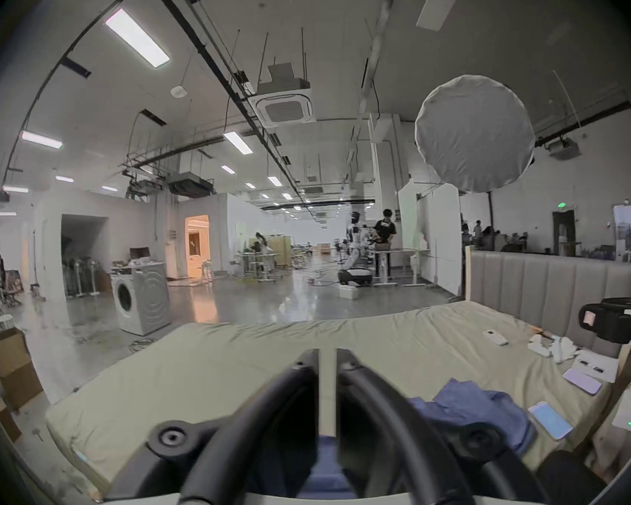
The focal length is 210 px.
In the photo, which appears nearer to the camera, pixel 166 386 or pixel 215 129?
pixel 166 386

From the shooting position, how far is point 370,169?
7.368 metres

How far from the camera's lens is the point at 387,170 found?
6042mm

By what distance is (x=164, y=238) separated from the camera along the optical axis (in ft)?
20.759

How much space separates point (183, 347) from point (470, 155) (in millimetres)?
2034

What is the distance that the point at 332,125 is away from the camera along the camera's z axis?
21.504 ft

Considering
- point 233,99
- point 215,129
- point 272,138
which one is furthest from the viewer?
point 272,138

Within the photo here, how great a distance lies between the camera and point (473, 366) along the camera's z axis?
0.541 m

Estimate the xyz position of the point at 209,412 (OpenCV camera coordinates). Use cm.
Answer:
(-31.2, 45.5, 45.3)

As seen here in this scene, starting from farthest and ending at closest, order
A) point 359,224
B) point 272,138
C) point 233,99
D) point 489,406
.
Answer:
point 272,138, point 359,224, point 233,99, point 489,406

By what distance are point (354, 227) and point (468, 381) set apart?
3945mm

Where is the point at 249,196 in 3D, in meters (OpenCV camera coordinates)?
(-2.603, -2.224, 8.041)

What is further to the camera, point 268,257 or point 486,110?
point 268,257

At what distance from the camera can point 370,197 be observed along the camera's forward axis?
302.77 inches

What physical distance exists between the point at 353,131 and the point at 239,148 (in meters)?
4.123

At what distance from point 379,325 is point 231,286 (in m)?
5.030

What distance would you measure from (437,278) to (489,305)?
2.711m

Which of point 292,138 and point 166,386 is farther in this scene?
point 292,138

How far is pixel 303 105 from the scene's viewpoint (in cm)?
303.1

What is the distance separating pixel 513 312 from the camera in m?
0.783

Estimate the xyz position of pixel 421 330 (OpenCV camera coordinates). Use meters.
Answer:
(0.523, 0.385, 0.934)

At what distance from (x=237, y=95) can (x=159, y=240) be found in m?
5.775

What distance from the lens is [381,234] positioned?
14.350 feet
